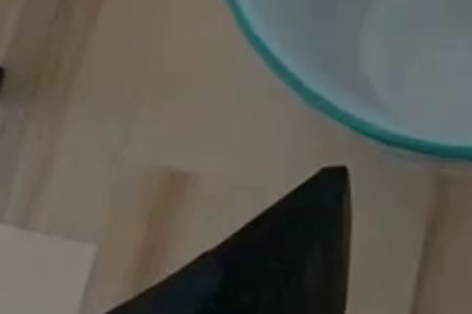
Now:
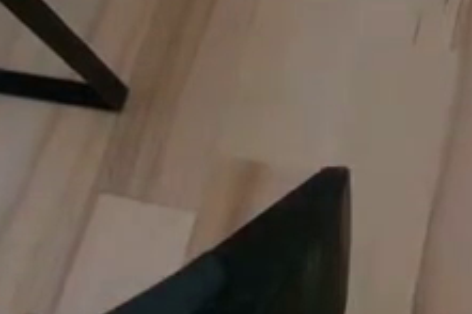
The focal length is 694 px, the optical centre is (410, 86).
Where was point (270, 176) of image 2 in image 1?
[199, 188]
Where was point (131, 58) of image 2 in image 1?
[10, 23]
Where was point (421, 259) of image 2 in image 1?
out of view
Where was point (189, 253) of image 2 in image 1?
[87, 302]
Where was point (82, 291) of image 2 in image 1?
out of view
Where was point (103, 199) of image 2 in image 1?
out of view
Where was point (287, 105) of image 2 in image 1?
[223, 89]
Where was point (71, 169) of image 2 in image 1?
out of view
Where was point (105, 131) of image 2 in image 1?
out of view
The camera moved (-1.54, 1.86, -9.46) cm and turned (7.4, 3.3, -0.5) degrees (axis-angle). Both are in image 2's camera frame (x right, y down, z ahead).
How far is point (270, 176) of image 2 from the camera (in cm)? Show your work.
In image 1: (199, 188)
Lens distortion: small
Without the rotation = (199, 188) rotated by (-7.4, -3.3, 0.5) degrees = (146, 283)
Parallax in x = 146 − 270 = -124 px
Pixels from centre = 146 − 410 = -264 px
Depth = (focal length × move right − pixels from centre × move ahead) / parallax = (694 × (-1.54) − (-264) × (-9.46)) / (-124) = (-1068.76 − 2497.44) / (-124) = -3566.2 / (-124) = 28.8 cm
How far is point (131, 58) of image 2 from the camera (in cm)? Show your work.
In image 1: (10, 23)
Lens distortion: small
Without the rotation = (10, 23) rotated by (-7.4, -3.3, 0.5) degrees = (-43, 108)
Parallax in x = -43 − 131 = -174 px
Pixels from centre = -43 − 410 = -453 px
Depth = (focal length × move right − pixels from centre × move ahead) / parallax = (694 × (-1.54) − (-453) × (-9.46)) / (-174) = (-1068.76 − 4285.38) / (-174) = -5354.14 / (-174) = 30.8 cm
